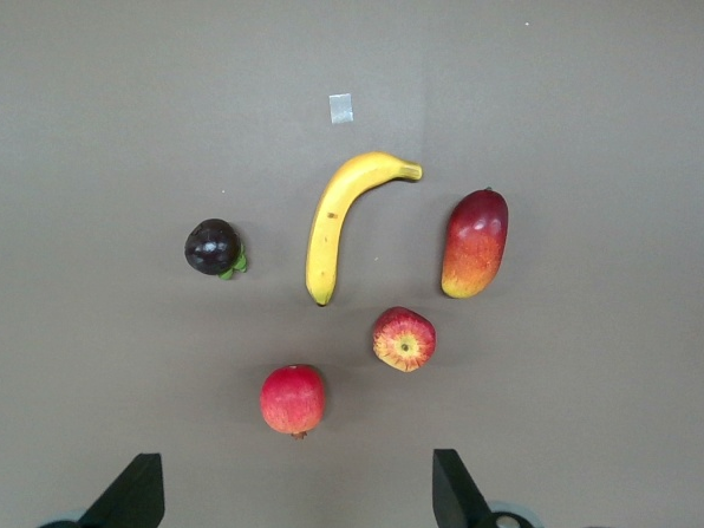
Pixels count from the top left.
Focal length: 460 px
What lateral offset do the fingertips have to make up to be aligned with the apple at pixel x=403, y=333? Reply in plain English.
Laterally, the apple at pixel x=403, y=333 lies away from the gripper tips by 3.5 inches right.
Sideways adjustment for the banana? Reply in plain English.
The lateral move that lines the hand up with the banana is 2.0 inches right.
Operator here: in the gripper camera, should I jog up or down to aim at the banana? Reply in plain English.
Aiming the end effector at the banana requires, in the camera image, a move up.
Is the gripper going to be short of the banana even after moving 30 inches in the direction it points? Return a boolean.
False
